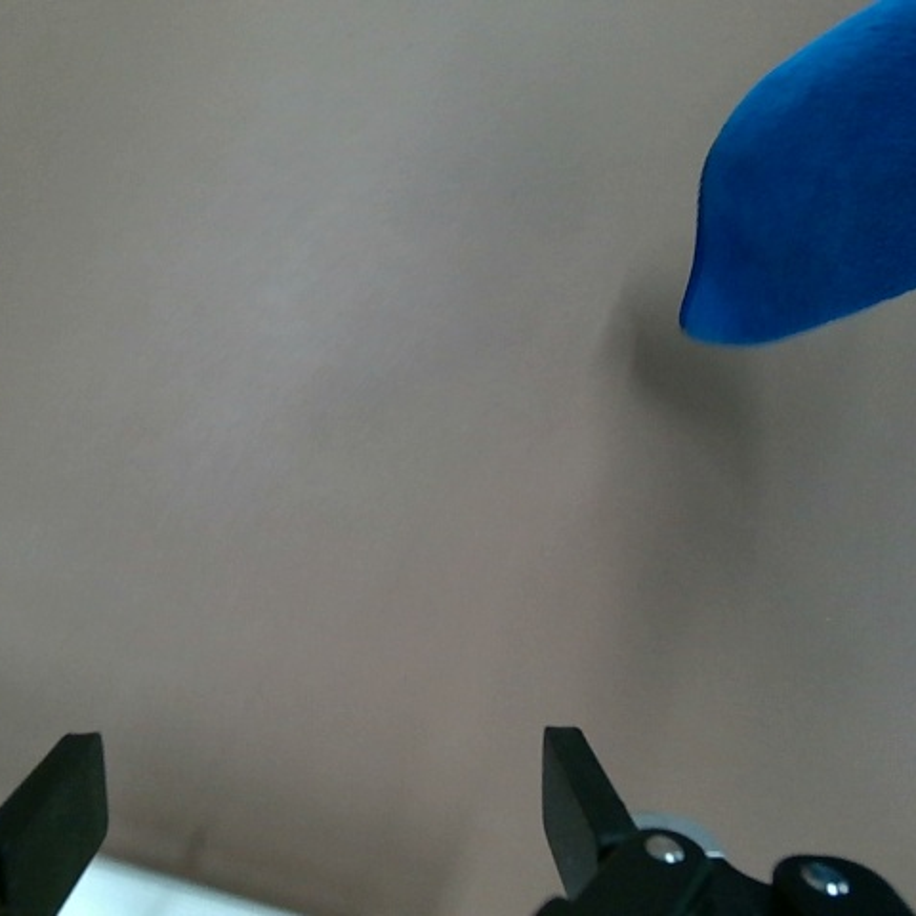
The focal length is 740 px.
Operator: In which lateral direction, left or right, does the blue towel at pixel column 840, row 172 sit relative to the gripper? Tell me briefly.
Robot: Right, that's it.
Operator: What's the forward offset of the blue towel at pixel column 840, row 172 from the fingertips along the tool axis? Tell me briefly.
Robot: 11.8 cm along the approach axis.
